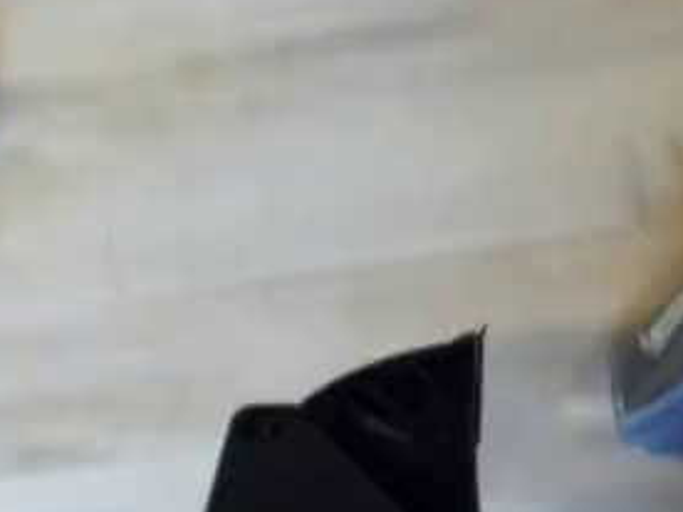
Camera distance of the spot at column 258, row 372? Reply in plain English.
Roughly 500 millimetres from the viewpoint.

Report the depth value at the spot at column 562, row 416. Reply in plain English.
That's 449 millimetres.

Tell me the distance from the viewpoint to the spot at column 152, row 302. Reply in plain English.
Somewhere near 525 millimetres.

What is the distance between the camera and the spot at column 463, row 236? Reply in plain English.
Estimated at 480 millimetres.

i need the depth for the spot at column 300, row 196
Reply in plain English.
510 millimetres, roughly.

Camera distance of the spot at column 491, row 119? Reply in plain English.
The camera is 488 millimetres from the spot at column 491, row 119.

Tell me the distance from the viewpoint to the spot at column 194, row 147. Reply in plain English.
Somewhere near 534 millimetres.

